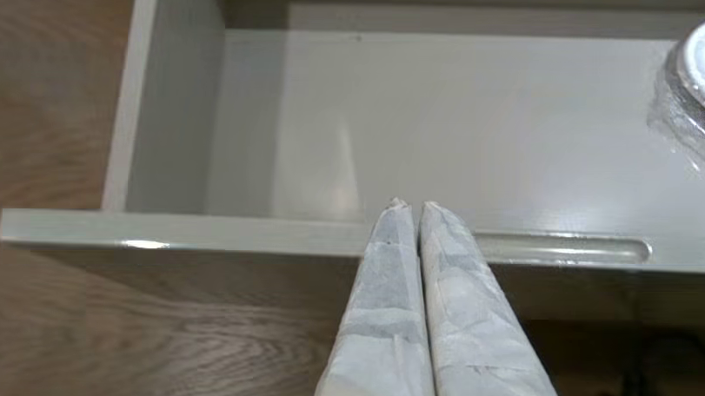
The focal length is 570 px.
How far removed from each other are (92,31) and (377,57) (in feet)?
2.388

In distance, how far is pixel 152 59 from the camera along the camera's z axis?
40.5 cm

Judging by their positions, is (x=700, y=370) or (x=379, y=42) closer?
(x=379, y=42)

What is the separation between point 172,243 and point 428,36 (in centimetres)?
36.4

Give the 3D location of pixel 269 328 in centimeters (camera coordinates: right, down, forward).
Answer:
(-12.8, 20.3, 86.3)

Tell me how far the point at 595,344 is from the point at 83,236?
2.109 ft

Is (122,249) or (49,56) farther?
(49,56)

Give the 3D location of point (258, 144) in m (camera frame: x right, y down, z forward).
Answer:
(-0.087, -0.049, 0.540)

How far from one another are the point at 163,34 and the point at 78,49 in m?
0.745

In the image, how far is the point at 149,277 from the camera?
38.6 cm

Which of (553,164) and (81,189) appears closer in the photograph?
(553,164)

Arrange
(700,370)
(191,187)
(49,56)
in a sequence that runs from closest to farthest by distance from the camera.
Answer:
(191,187) < (700,370) < (49,56)

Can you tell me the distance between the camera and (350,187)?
1.713ft

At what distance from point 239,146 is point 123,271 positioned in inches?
7.81

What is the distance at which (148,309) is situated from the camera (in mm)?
883

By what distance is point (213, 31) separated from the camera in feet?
1.767

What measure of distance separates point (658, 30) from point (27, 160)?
3.157 feet

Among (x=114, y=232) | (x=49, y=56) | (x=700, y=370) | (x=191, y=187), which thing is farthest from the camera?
(x=49, y=56)

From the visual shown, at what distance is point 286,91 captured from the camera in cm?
55.7

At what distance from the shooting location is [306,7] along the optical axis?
0.584 m

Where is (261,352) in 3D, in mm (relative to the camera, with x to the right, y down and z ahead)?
(-139, 237, 852)

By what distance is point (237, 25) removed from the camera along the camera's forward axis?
58.1cm

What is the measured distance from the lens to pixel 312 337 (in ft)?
2.799
